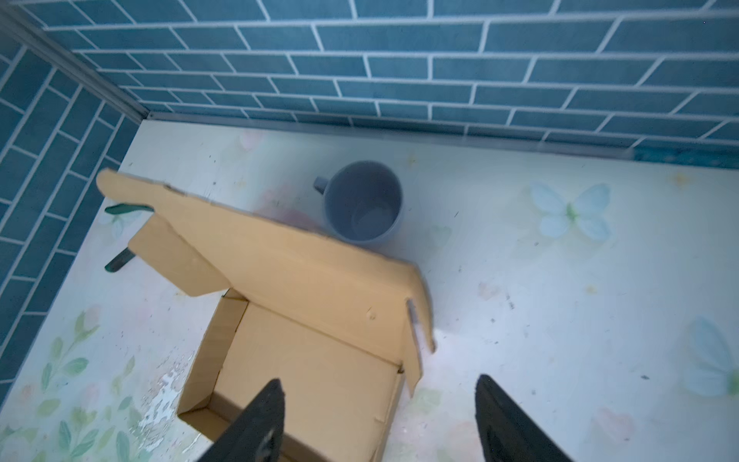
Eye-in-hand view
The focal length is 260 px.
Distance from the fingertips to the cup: thirty-six centimetres.
